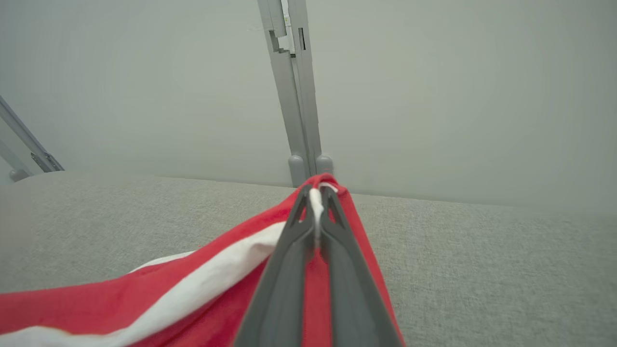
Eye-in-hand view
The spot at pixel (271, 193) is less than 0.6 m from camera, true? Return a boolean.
True
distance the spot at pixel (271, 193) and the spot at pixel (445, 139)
37 cm
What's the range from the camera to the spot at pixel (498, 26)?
35 cm
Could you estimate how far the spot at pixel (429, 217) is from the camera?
23 cm
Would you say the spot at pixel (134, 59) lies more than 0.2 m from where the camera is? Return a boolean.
True
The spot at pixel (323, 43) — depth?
42 cm
